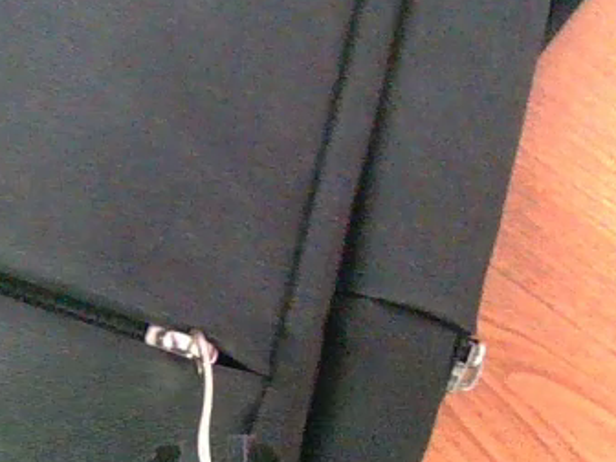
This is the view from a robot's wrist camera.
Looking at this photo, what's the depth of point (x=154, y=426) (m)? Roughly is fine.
Roughly 0.14 meters.
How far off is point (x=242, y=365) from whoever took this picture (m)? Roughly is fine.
Roughly 0.15 meters.
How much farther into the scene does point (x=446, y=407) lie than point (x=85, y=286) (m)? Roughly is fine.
Roughly 0.05 meters.
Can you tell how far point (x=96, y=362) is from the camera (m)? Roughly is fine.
Roughly 0.14 meters.
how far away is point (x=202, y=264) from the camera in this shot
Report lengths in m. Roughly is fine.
Roughly 0.15 meters.
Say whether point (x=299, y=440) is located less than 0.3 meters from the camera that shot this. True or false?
True.
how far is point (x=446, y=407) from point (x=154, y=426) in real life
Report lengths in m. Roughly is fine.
Roughly 0.08 meters.
